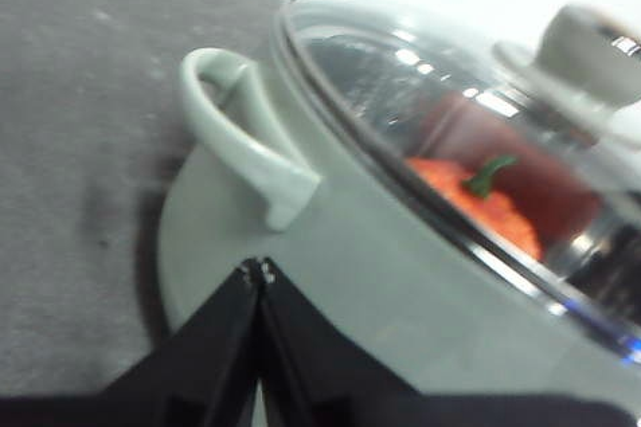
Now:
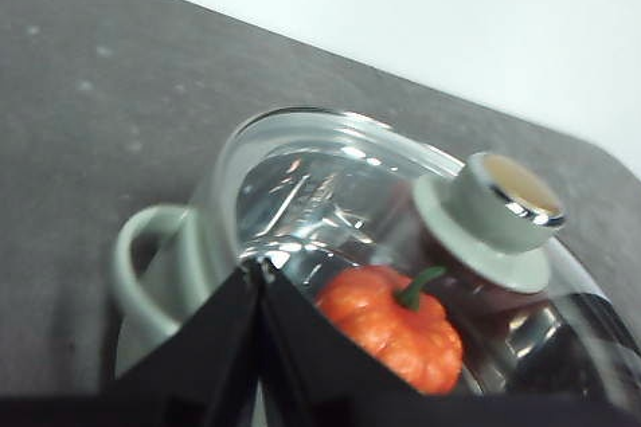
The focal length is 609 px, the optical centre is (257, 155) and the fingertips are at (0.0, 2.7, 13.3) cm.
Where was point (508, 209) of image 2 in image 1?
[614, 48]
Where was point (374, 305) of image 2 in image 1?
[443, 188]
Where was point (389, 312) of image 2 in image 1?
[458, 196]
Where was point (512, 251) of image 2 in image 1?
[613, 103]
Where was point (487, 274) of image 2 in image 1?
[586, 127]
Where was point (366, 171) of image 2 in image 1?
[416, 79]
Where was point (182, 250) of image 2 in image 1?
[251, 100]
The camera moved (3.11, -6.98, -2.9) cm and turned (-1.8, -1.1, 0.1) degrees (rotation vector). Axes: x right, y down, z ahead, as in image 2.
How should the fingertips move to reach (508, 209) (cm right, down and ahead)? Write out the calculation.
Same point in image 1: (614, 48)
Lens distortion: small
Corrected for the turn = (614, 48) rotated by (1.8, 1.1, -0.1) degrees = (632, 26)
Disparity in y = 26 - 209 = -183 px
Pixels from centre = 26 - 155 = -129 px
Depth = (focal length * move down - pixels from centre * move ahead) / disparity = (609 * (-6.98) - (-129) * (-2.9)) / (-183) = (-4250.82 - 374.1) / (-183) = -4624.92 / (-183) = 25.3 cm
Right of the camera = (x - centre x) * depth / focal length = (508 - 257) * 25.3 / 609 = 10.4 cm
Down from the camera = (y - centre y) * depth / focal length = (209 - 155) * 25.3 / 609 = 2.2 cm
From the fingertips = (right, down, depth) - fingertips = (10.4, 2.2, 25.3) - (0.0, 2.7, 13.3) = (10.4, -0.5, 12.0) cm
Between the fingers? no
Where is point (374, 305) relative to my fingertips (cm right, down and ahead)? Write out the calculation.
Same point in image 1: (443, 188)
Lens distortion: small
Corrected for the turn = (443, 188) rotated by (1.8, 1.1, -0.1) degrees = (456, 169)
Disparity in y = 169 - 305 = -136 px
Pixels from centre = 169 - 155 = 14 px
Depth = (focal length * move down - pixels from centre * move ahead) / disparity = (609 * (-6.98) - 14 * (-2.9)) / (-136) = (-4250.82 - (-40.6)) / (-136) = -4210.22 / (-136) = 31.0 cm
Right of the camera = (x - centre x) * depth / focal length = (374 - 257) * 31.0 / 609 = 6.0 cm
Down from the camera = (y - centre y) * depth / focal length = (305 - 155) * 31.0 / 609 = 7.6 cm
From the fingertips = (right, down, depth) - fingertips = (6.0, 7.6, 31.0) - (0.0, 2.7, 13.3) = (6.0, 4.9, 17.7) cm
Between the fingers? no
